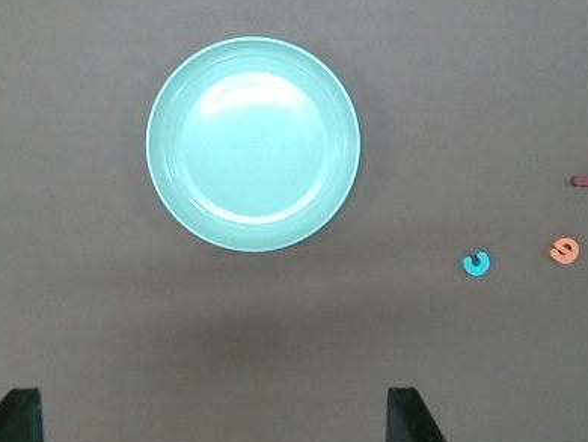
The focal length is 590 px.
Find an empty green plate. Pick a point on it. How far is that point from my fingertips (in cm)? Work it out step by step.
Where the fingertips would meet: pixel (216, 401), depth ≈ 16.4 cm
Empty green plate: pixel (251, 144), depth ≈ 55.4 cm
Forward = object depth - fingertip depth = 55.4 - 16.4 = 39.0 cm
Right of the fingertips ≈ 0.8 cm
Down from the fingertips ≈ -9.6 cm
Distance = √(forward² + right² + down²) = √(39.0² + 0.8² + (-9.6)²) = 40.2 cm
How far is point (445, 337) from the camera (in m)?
0.575
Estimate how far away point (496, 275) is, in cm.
56.8
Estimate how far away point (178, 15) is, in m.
0.551
